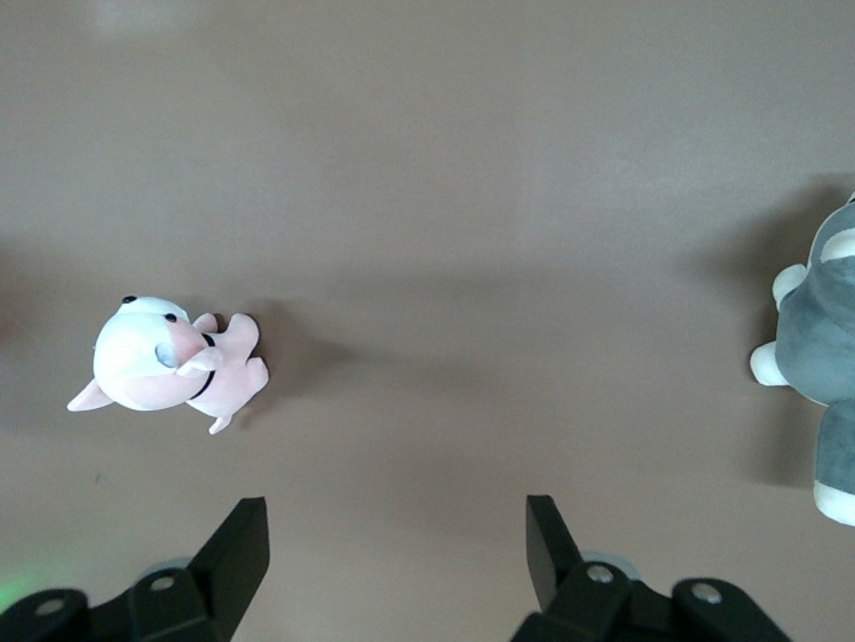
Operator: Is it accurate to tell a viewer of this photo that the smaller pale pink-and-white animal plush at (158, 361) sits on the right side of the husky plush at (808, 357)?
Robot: No
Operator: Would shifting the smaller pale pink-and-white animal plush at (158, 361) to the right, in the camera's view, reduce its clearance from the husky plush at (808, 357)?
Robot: Yes
